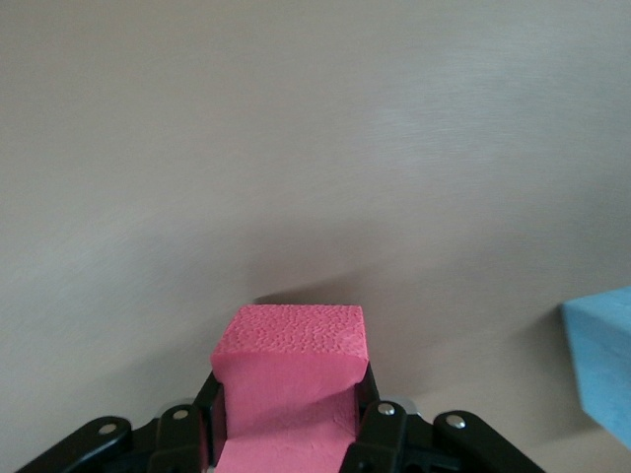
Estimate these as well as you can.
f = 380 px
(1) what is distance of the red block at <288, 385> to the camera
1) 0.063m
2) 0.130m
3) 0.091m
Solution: 2
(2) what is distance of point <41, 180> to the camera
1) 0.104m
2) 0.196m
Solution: 2
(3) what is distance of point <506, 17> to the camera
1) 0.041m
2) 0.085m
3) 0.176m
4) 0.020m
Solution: 3
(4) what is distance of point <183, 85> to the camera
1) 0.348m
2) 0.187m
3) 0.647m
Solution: 2
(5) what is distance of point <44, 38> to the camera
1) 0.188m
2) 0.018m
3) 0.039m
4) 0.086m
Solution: 1
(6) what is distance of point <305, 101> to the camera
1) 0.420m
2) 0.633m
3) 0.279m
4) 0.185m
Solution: 4
